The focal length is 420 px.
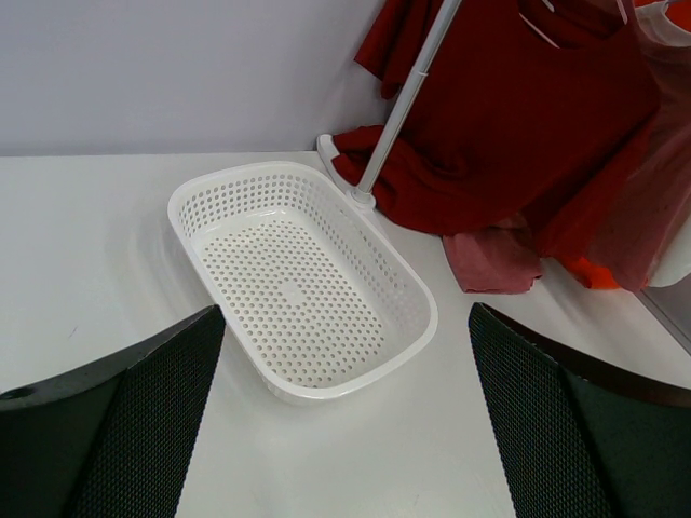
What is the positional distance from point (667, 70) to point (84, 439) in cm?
76.4

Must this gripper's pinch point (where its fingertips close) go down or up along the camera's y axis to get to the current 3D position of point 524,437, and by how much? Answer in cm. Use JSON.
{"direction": "down", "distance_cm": 2.6}

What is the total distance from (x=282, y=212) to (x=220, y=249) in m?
0.122

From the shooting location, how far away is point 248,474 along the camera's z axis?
0.427m

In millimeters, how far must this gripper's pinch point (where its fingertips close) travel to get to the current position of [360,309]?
451

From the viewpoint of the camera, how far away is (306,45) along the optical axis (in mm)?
681

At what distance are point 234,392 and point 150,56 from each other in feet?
1.611

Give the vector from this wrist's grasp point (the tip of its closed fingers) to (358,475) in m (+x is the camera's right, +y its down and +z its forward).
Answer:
(0.012, 0.212, 0.303)

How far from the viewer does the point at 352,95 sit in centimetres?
78.7

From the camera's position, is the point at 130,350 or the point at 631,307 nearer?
the point at 130,350

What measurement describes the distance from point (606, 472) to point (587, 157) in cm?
63.8

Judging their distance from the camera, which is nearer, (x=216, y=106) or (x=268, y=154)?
(x=216, y=106)

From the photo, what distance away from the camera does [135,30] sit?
0.575 meters

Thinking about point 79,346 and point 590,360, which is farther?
point 79,346

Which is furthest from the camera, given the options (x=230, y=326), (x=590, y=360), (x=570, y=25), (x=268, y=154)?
(x=268, y=154)

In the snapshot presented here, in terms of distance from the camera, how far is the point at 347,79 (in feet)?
2.484

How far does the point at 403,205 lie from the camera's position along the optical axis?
754 mm

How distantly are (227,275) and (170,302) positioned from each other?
0.083 meters

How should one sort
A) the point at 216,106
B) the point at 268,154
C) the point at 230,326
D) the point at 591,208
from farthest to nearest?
the point at 268,154 > the point at 216,106 > the point at 591,208 > the point at 230,326

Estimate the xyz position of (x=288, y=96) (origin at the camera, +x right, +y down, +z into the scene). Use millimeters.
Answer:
(-106, -292, 740)

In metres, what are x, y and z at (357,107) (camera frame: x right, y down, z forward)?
(0.017, -0.300, 0.813)

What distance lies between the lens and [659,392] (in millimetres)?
71

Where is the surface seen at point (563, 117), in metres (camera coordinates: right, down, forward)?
(0.308, -0.210, 0.603)

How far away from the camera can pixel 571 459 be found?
8.2 centimetres

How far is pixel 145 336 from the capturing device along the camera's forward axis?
49.7cm

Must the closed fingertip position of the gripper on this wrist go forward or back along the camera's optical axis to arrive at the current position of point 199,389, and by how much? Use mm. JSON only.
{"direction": "back", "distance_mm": 24}

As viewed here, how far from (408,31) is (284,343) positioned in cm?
53.4
